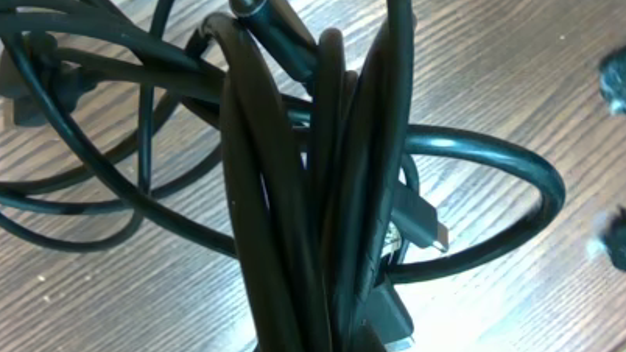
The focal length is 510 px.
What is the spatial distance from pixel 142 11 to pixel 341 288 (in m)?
0.184

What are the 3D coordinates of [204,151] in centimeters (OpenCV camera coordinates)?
(-5.0, -1.1, 23.9)

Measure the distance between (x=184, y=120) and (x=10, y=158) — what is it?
2.92 inches

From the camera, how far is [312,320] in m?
0.065

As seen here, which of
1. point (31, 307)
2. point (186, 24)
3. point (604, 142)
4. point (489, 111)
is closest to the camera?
point (186, 24)

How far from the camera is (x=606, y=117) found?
0.941ft

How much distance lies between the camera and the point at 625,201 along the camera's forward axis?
0.308 m

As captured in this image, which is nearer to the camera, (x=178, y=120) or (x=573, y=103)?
(x=178, y=120)

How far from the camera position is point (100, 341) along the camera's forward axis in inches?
10.06

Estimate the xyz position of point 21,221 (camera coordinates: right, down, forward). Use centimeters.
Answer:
(-13.0, 2.0, 23.0)

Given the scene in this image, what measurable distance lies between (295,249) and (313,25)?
0.186m

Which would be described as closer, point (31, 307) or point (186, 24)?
point (186, 24)

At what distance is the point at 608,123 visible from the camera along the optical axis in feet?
0.946

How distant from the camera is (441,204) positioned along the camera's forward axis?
27.8 cm

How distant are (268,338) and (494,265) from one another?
0.866 ft

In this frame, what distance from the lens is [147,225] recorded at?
0.798 feet

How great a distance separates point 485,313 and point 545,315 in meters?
0.045

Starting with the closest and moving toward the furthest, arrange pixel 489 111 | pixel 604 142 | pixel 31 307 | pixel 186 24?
pixel 186 24 < pixel 31 307 < pixel 489 111 < pixel 604 142

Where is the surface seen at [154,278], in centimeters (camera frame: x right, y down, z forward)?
(-7.7, 4.9, 25.2)

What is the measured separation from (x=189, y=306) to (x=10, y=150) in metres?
0.110

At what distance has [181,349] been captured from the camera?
26.7 centimetres

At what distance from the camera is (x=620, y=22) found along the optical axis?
0.270 m
